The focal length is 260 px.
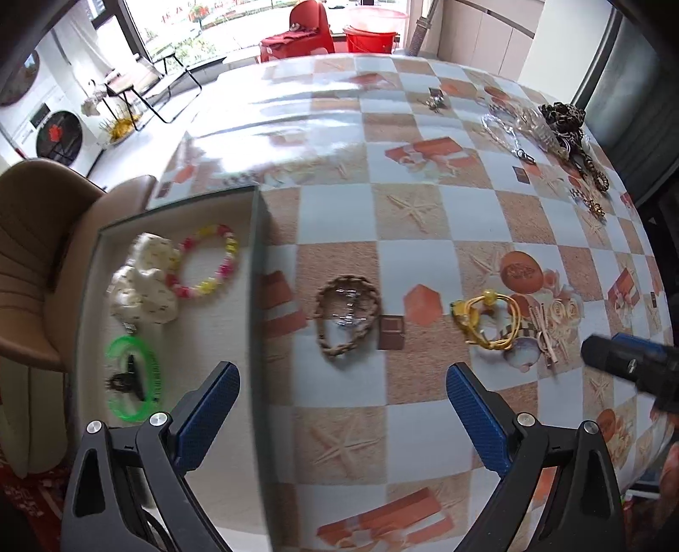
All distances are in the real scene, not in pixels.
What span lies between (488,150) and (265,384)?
340mm

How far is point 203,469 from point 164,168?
0.349 m

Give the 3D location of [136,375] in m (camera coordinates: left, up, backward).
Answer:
(0.180, -0.074, -0.167)

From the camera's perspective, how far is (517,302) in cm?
18.9

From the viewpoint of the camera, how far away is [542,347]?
0.174m

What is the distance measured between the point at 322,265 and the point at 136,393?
0.648ft

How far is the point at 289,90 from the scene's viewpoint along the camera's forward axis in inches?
11.81

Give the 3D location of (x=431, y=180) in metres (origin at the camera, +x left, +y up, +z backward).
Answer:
(-0.088, 0.109, -0.233)

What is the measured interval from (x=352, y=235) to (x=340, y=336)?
0.085 m

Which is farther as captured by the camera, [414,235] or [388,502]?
[414,235]

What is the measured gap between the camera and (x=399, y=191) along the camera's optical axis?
0.229m

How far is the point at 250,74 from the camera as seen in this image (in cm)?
32.9

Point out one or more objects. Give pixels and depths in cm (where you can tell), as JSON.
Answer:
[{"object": "white scrunchie", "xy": [144, 284], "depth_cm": 15.1}, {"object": "brown chair", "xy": [38, 254]}, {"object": "brown braided bracelet", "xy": [348, 316]}, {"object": "pink-yellow bead bracelet", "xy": [208, 263]}, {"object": "grey tray", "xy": [257, 237], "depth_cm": 18.9}, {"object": "green bangle", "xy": [131, 377]}]

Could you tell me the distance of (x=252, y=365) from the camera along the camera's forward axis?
0.506ft

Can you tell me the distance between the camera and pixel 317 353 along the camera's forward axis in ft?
0.607

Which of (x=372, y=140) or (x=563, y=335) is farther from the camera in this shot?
(x=372, y=140)

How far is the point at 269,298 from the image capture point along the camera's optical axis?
0.200m

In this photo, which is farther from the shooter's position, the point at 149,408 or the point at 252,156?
the point at 252,156
